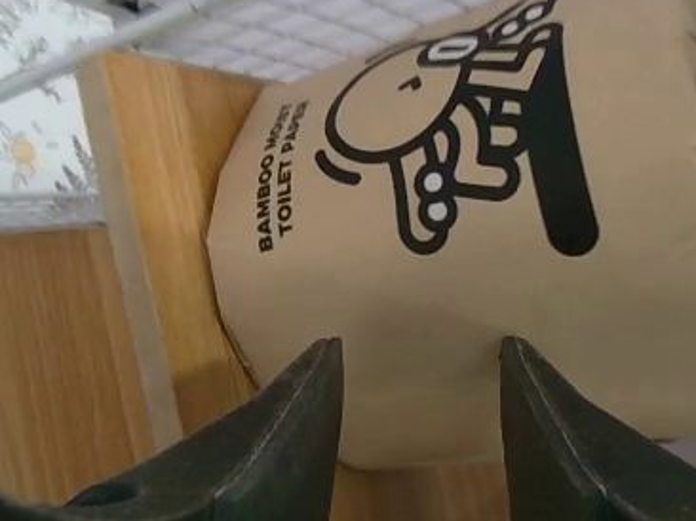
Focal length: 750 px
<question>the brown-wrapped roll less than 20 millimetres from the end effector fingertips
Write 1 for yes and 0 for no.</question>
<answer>0</answer>
